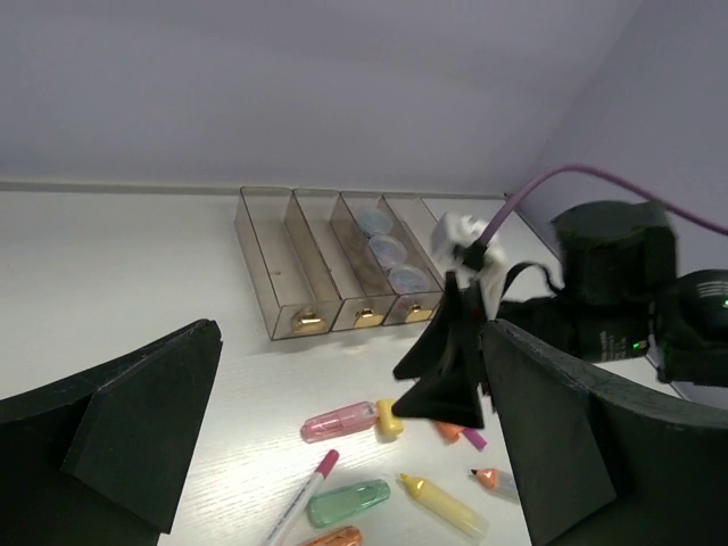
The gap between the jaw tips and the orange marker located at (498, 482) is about four hundred thirty-one millimetres.
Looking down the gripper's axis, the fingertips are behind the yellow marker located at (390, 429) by ninety-eight millimetres.
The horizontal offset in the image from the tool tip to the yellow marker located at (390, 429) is thirty-two millimetres to the right.
